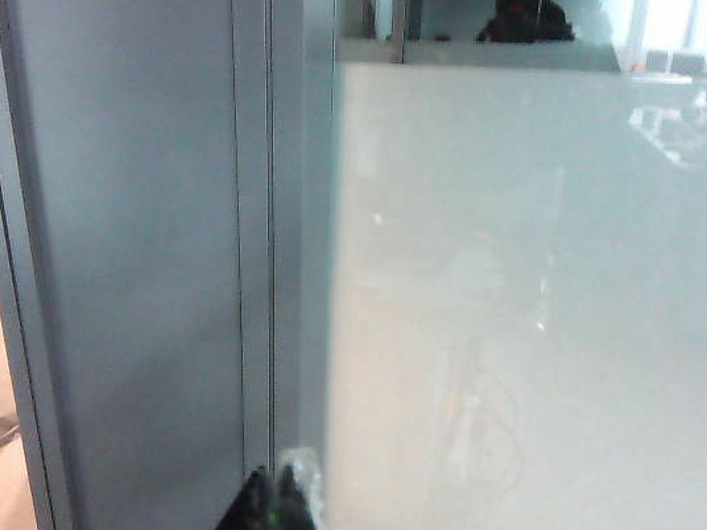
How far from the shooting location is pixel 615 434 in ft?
1.492

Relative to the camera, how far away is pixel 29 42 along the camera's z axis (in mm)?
462

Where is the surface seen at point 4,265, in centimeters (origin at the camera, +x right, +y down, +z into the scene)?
(-32.0, 0.1, 54.3)

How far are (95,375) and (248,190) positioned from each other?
25.9 cm

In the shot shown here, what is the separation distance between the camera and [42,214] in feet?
1.694

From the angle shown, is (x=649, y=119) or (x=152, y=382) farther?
(x=152, y=382)

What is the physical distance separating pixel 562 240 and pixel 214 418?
13.13 inches

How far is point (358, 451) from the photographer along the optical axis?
537 mm

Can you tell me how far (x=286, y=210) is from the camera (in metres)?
0.440

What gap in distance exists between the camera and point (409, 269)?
18.62 inches

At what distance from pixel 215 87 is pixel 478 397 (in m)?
0.311

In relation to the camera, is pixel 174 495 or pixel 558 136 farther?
pixel 174 495

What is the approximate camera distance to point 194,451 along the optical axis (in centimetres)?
56.3

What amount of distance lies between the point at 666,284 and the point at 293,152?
0.271 metres

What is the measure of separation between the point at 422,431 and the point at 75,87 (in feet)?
1.300

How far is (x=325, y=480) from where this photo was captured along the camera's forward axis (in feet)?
1.831

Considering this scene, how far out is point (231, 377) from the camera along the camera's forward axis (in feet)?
1.705

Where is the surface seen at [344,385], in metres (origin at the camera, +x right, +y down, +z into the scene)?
(-0.008, 0.104, 0.522)

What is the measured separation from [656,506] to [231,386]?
1.132 feet

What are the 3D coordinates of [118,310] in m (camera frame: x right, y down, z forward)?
(-0.210, 0.041, 0.532)
